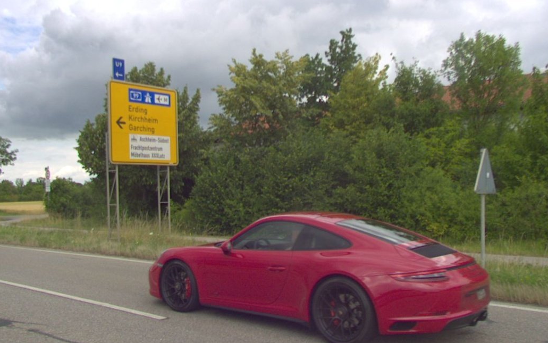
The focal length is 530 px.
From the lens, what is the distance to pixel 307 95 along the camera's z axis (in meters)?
30.6

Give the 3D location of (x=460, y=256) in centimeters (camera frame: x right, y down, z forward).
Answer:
(164, 73, 476)

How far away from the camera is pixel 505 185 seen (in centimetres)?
1800

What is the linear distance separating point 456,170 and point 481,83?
4.31 meters

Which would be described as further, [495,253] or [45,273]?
[45,273]

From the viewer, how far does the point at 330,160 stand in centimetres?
1913

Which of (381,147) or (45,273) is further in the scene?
(381,147)

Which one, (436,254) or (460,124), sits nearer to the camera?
(436,254)

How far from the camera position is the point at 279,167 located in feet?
64.9

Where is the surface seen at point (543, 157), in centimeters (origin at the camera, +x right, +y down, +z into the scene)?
(812, -39, 1669)

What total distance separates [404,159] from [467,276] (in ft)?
42.6

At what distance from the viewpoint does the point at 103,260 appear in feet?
40.1

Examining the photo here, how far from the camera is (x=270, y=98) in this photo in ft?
76.6

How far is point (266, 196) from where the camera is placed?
63.4 feet

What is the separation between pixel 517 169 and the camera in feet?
54.7

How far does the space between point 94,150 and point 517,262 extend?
25.2m

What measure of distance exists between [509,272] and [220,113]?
20133mm

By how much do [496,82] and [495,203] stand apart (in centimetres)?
840

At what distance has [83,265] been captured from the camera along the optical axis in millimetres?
11320

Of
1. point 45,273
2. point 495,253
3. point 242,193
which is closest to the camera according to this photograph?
point 495,253

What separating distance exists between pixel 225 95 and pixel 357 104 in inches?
227

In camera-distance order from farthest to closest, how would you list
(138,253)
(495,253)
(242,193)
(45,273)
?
(242,193) > (138,253) > (45,273) > (495,253)

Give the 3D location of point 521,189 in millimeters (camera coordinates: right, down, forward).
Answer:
(6607, 466, 14703)
